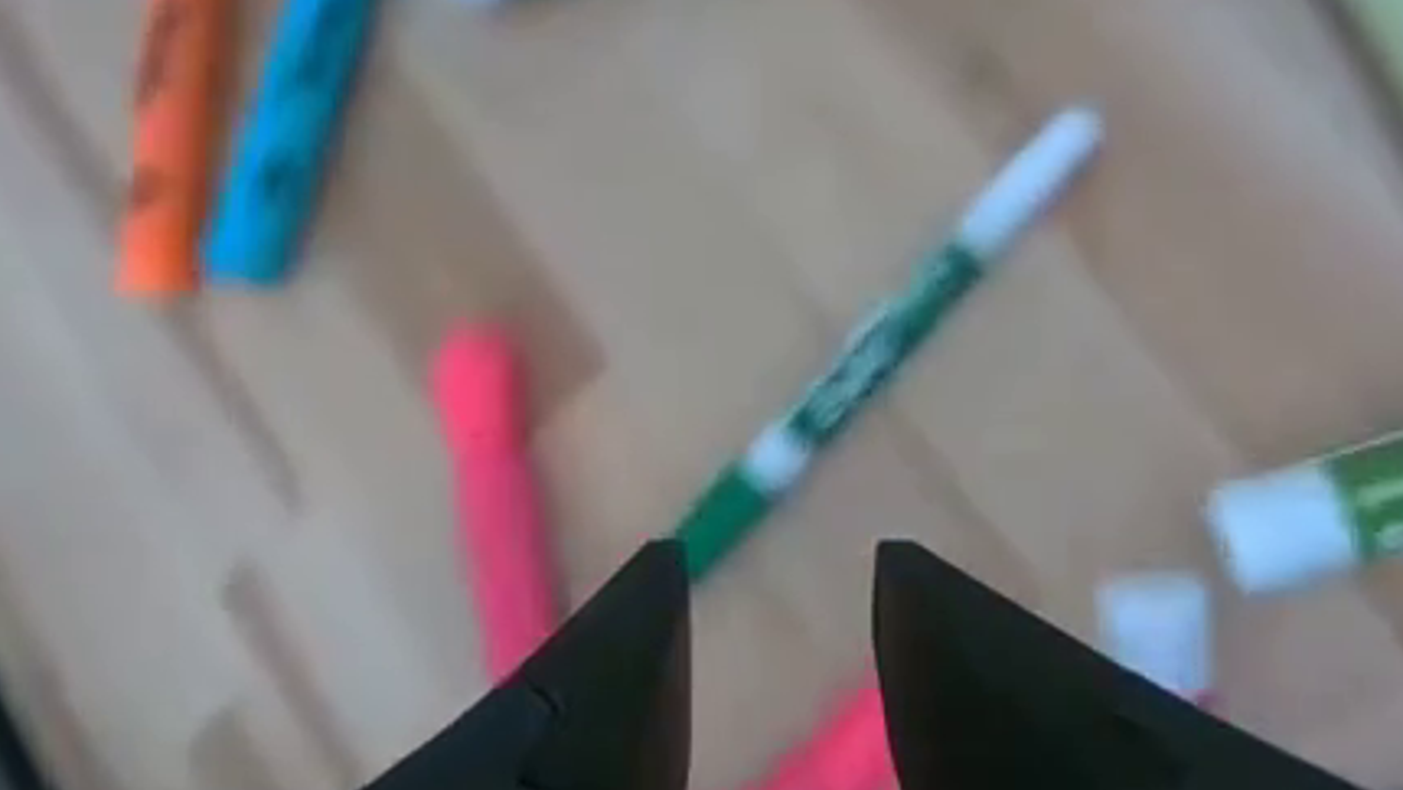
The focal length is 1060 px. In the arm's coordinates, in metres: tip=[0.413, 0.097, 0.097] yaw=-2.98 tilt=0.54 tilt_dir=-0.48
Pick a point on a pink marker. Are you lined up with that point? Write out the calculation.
Pink marker: pixel (497, 491)
Going straight down, the gripper lands at: (966, 467)
Error right in the picture: about -0.097 m
Error up in the picture: about -0.009 m
Picture right, in the arm's axes = (cos(yaw), sin(yaw)) = (cos(-2.98), sin(-2.98)) = (-0.987, -0.161)
Picture up, in the arm's axes = (-sin(yaw), cos(yaw)) = (0.161, -0.987)
Move = error right * picture right + error up * picture up = -0.097 * (-0.987, -0.161) + (-0.009) * (0.161, -0.987) = (0.094, 0.025) m
Goal = tip + move = (0.413, 0.097) + (0.094, 0.025) = (0.507, 0.122) m
Length of the move = sqrt(0.094^2 + 0.025^2) = 0.097 m
Lined up (within 0.02 m)? 0.097 >= 0.02, so no
